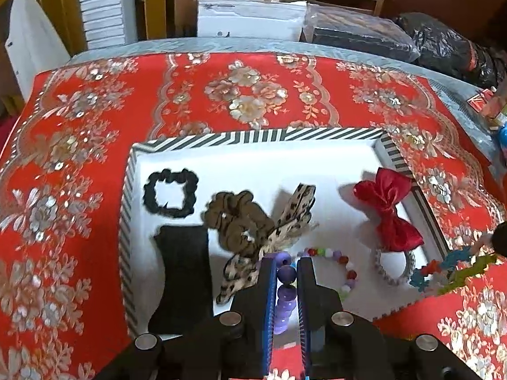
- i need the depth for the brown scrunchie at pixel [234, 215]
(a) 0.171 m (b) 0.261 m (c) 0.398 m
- (b) 0.261 m
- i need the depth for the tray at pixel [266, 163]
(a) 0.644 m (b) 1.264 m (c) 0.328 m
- (c) 0.328 m
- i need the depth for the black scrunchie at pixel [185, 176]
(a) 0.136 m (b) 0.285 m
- (b) 0.285 m
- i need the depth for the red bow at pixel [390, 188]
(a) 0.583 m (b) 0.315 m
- (b) 0.315 m
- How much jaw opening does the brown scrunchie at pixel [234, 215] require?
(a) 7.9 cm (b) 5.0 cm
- (b) 5.0 cm
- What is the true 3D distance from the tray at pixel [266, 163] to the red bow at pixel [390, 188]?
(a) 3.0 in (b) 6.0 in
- (b) 6.0 in
